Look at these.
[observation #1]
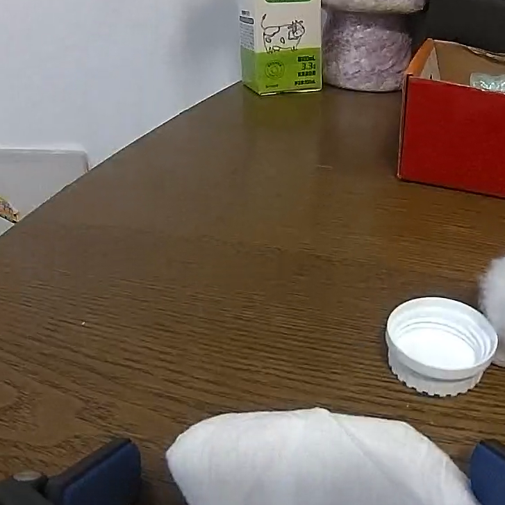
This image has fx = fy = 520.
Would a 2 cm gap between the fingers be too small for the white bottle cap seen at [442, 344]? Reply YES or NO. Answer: YES.
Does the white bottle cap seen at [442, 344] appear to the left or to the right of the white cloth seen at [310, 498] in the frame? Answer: right
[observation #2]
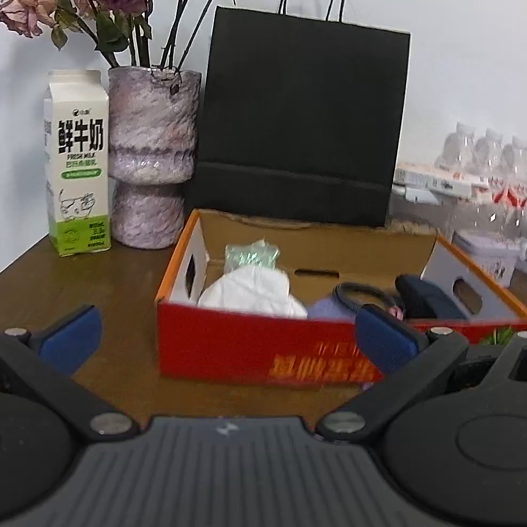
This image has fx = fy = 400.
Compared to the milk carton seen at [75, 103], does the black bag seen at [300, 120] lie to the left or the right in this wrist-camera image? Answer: right
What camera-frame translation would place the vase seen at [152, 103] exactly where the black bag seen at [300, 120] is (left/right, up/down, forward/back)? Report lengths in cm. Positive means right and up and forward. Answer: (18.2, -1.8, 1.3)
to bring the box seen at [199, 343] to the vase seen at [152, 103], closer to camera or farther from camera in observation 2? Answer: farther
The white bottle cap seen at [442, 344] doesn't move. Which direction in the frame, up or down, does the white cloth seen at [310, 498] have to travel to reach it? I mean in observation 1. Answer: up
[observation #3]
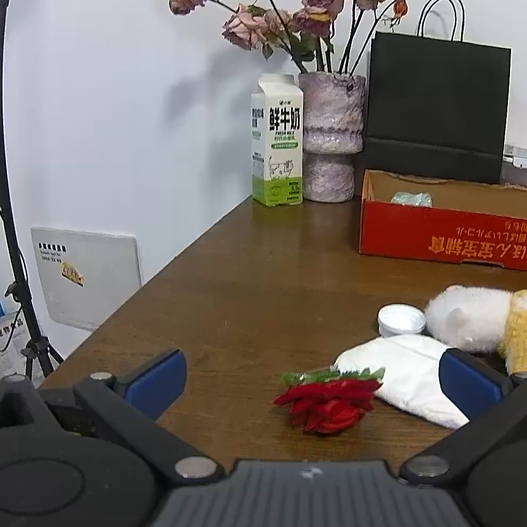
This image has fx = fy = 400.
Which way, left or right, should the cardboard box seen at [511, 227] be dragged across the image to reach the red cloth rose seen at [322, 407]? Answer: left
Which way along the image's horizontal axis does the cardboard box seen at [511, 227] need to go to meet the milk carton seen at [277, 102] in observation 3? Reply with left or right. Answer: left
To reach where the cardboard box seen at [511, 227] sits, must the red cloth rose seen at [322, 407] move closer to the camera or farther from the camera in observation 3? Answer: farther
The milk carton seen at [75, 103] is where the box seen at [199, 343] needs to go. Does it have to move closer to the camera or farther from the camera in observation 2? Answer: farther
